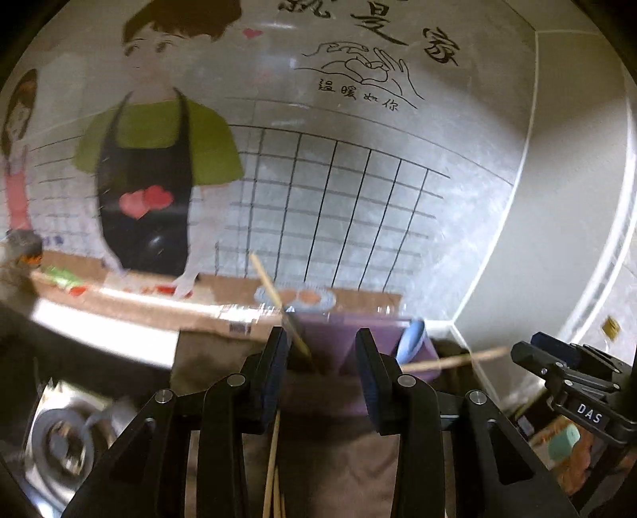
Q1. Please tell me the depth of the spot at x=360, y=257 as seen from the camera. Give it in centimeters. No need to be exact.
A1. Maybe 33 cm.

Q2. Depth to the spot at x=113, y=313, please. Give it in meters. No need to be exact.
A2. That's 0.31 m.

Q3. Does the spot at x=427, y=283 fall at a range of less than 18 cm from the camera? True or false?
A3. false

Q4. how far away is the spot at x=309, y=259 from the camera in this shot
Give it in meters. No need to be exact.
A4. Depth: 0.32 m.

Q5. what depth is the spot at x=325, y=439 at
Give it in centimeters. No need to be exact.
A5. 25 cm, roughly.

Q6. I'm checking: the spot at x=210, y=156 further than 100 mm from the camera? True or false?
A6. true

